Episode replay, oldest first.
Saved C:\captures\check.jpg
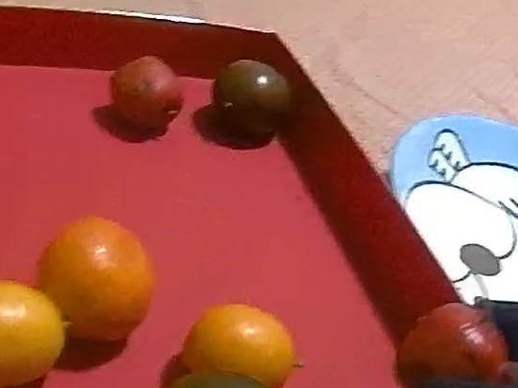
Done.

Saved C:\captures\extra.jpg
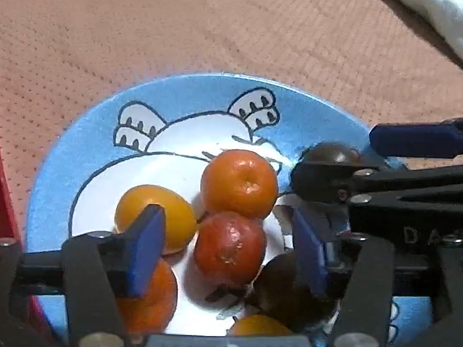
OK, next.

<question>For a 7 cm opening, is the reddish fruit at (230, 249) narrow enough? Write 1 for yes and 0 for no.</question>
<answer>1</answer>
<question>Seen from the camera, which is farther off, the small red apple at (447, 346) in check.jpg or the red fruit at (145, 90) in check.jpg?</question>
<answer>The red fruit.</answer>
